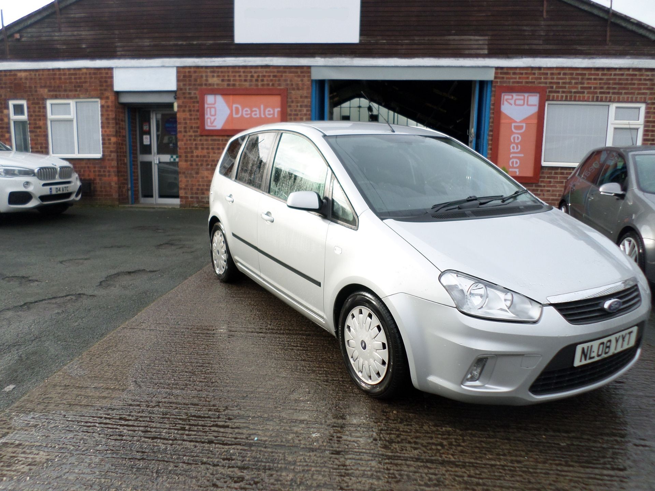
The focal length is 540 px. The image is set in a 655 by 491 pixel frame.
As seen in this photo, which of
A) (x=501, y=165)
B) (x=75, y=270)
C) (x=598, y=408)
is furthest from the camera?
(x=501, y=165)

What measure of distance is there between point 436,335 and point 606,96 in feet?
35.2

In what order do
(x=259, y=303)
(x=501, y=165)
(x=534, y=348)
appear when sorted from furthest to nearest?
(x=501, y=165), (x=259, y=303), (x=534, y=348)

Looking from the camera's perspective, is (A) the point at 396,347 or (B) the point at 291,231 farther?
(B) the point at 291,231

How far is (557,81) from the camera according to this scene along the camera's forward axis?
11344mm

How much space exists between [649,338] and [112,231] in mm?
7869

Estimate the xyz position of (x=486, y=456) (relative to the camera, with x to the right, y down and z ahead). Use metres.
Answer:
(0.79, 1.04, 2.66)

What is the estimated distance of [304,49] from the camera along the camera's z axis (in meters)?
11.7

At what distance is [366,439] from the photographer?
2.79 meters

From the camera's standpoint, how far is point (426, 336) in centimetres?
274

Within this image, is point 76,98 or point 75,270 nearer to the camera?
point 75,270

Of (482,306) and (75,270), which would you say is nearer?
(482,306)

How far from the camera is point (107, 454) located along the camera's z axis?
104 inches

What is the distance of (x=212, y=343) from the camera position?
406 centimetres

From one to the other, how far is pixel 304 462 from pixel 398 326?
835mm

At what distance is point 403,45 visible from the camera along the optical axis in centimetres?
1148

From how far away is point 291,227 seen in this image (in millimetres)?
3932

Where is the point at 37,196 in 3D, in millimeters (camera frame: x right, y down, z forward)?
(-5023, -853, 9305)

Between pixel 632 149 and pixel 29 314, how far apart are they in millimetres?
6687

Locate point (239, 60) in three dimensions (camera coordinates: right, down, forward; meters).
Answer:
(-1.94, -4.07, 11.84)

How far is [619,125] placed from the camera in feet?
37.3

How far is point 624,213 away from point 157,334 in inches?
190

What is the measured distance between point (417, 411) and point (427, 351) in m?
0.52
